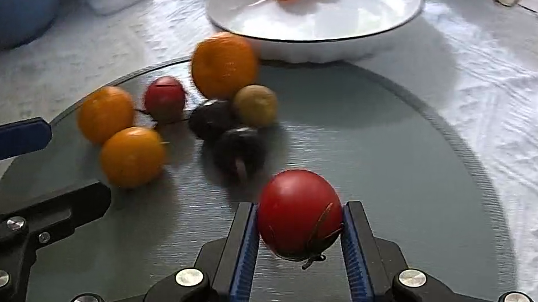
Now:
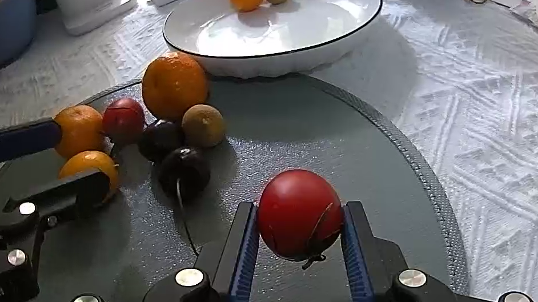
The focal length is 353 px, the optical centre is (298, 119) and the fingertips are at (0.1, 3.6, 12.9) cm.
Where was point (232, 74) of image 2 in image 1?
[282, 58]
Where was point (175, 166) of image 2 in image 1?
[231, 144]
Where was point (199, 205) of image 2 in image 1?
[253, 184]
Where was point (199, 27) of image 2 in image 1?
[241, 12]
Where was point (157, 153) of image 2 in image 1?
[211, 131]
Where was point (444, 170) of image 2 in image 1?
[486, 159]
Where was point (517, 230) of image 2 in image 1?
out of view
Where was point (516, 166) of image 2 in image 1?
out of view
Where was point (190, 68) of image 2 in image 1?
[243, 49]
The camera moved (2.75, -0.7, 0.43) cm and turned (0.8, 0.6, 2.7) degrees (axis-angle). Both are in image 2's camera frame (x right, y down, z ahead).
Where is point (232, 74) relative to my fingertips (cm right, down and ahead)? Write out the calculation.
Match in image 1: (282, 58)
Lens distortion: small
With the camera's turn undone = (282, 58) rotated by (-0.8, -0.6, -2.7) degrees = (276, 64)
Parallax in x = 276 − 232 = 44 px
Pixels from centre = 276 − 298 = -22 px
Depth = (focal length × move right − pixels from centre × move ahead) / parallax = (353 × 2.75 − (-22) × 0.43) / 44 = (970.75 − (-9.46)) / 44 = 980.21 / 44 = 22.3 cm
Right of the camera = (x − centre x) × depth / focal length = (232 − 298) × 22.3 / 353 = -4.2 cm
Down from the camera = (y − centre y) × depth / focal length = (74 − 119) × 22.3 / 353 = -2.8 cm
From the fingertips = (right, down, depth) − fingertips = (-4.2, -2.8, 22.3) − (0.1, 3.6, 12.9) = (-4.3, -6.4, 9.4) cm
Between the fingers? no
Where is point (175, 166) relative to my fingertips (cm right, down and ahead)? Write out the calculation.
Match in image 1: (231, 144)
Lens distortion: too large to triangulate
Depth by eye ≈ 16.3 cm
Right of the camera ≈ -6.0 cm
Down from the camera ≈ 2.3 cm
From the fingertips = (right, down, depth) − fingertips = (-6.0, 2.3, 16.3) − (0.1, 3.6, 12.9) = (-6.1, -1.3, 3.4) cm
Between the fingers? no
